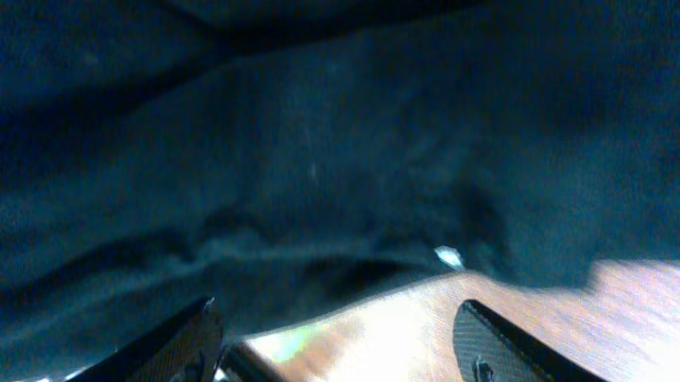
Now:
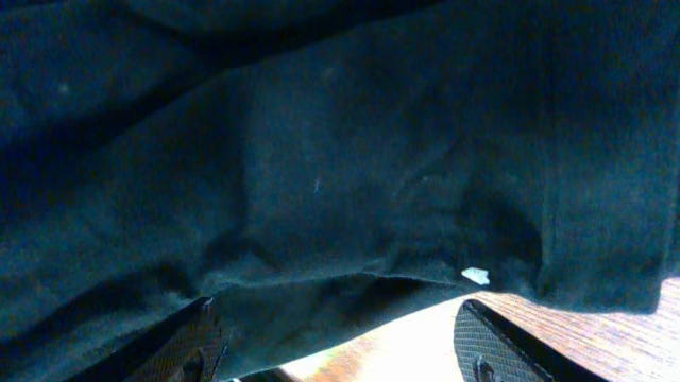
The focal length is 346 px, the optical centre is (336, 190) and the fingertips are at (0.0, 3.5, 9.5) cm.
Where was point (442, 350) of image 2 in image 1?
[413, 333]
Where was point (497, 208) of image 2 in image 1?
[471, 199]
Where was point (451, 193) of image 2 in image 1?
[432, 184]
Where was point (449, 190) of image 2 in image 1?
[431, 181]
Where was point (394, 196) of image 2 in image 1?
[382, 184]
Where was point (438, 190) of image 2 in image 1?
[421, 180]
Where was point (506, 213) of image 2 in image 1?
[478, 204]
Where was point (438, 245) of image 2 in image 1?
[418, 230]
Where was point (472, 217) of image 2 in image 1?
[449, 205]
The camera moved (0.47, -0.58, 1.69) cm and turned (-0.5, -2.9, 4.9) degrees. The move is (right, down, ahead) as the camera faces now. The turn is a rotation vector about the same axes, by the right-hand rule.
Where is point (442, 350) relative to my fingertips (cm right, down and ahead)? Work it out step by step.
Match in image 1: (413, 333)
Lens distortion: small
With the camera's turn undone = (413, 333) rotated by (0.5, 2.9, -4.9) degrees = (443, 323)
Shift in y = 323 - 350 = -27 px
Pixels from centre = 323 - 190 = 133 px
Depth = (focal length * move down - pixels from centre * move ahead) / shift = (346 * (-0.58) - 133 * 1.69) / (-27) = (-200.68 - 224.77) / (-27) = -425.45 / (-27) = 15.8 cm
Right of the camera = (x - centre x) * depth / focal length = (442 - 336) * 15.8 / 346 = 4.8 cm
Down from the camera = (y - centre y) * depth / focal length = (350 - 190) * 15.8 / 346 = 7.3 cm
Offset = (right, down, depth) - fingertips = (4.8, 7.3, 15.8) - (0.0, 3.5, 9.5) = (4.8, 3.8, 6.3) cm
Between the fingers? no
